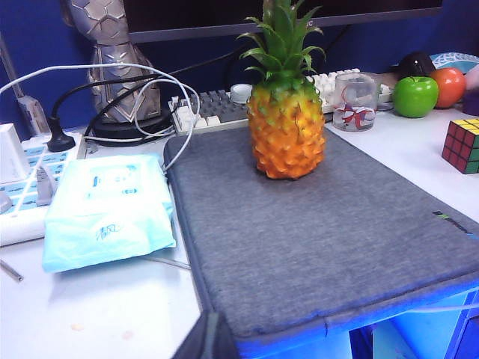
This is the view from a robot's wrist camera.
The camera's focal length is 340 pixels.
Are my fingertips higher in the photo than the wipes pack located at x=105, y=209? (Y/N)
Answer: N
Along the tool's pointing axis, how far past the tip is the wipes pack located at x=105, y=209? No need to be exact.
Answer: 21 cm
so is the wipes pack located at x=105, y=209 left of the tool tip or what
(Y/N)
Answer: Y
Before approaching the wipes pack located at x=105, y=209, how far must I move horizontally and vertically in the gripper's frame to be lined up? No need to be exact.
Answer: left: 13 cm; down: 11 cm
